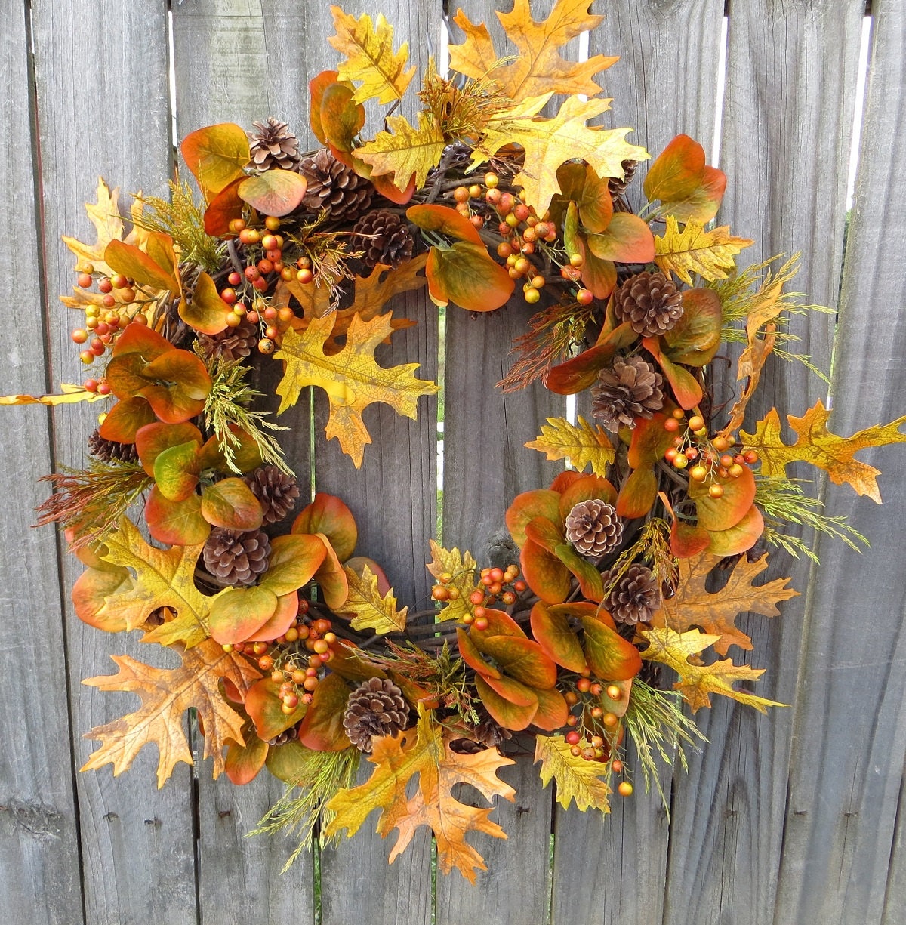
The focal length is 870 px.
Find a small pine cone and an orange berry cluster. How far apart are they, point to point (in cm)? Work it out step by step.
Small pine cone: at (627, 393), depth ≈ 69.7 cm
Orange berry cluster: at (704, 451), depth ≈ 70.5 cm
Offset across the image ≈ 7.9 cm
Depth offset = 70.5 - 69.7 = 0.8 cm
Distance = √(offset across the image² + depth offset²) = √(7.9² + 0.8²) = 7.9 cm
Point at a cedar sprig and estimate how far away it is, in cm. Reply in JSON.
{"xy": [238, 412], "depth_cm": 68.7}
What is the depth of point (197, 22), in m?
0.76
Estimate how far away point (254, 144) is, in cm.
67.8
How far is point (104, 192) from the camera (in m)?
0.76
